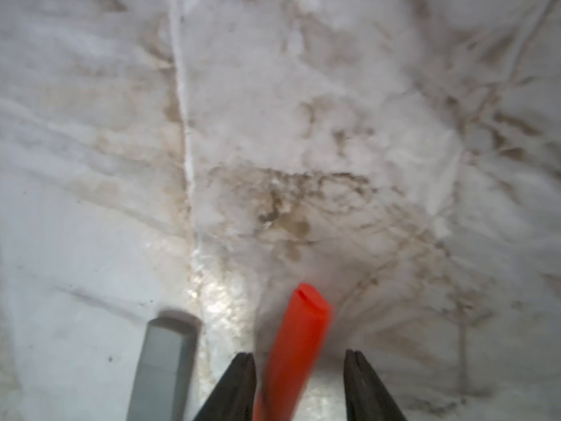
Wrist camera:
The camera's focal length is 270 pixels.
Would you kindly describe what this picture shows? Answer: An orange-red, stick-like object and a grey, rounded-end object lie on a pale, stained surface, with two dark gripper tips at the bottom edge.
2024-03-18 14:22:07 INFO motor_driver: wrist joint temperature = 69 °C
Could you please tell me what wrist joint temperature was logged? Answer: The logged wrist joint temperature was 69 °C.
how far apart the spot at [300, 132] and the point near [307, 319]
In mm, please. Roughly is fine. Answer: 60 millimeters
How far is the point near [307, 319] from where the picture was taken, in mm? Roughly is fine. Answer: 91 millimeters
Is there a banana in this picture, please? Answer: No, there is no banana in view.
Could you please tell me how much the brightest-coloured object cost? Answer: Sorry, I can't tell from the photo.
